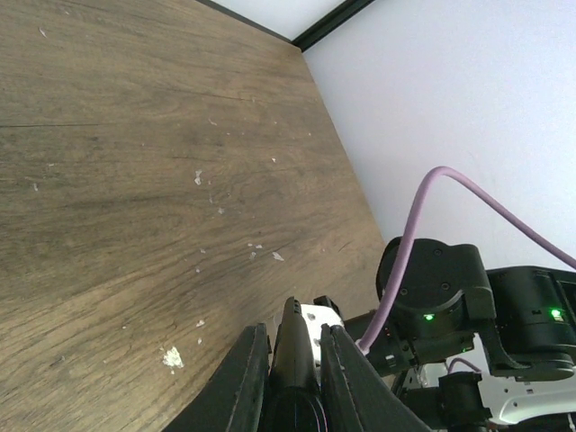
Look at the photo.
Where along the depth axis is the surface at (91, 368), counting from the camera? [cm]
24.9
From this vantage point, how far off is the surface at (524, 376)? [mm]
260
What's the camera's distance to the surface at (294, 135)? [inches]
25.5
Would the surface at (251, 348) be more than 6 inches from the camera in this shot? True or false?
False.
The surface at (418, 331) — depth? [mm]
254
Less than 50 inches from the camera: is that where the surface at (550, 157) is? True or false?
True.
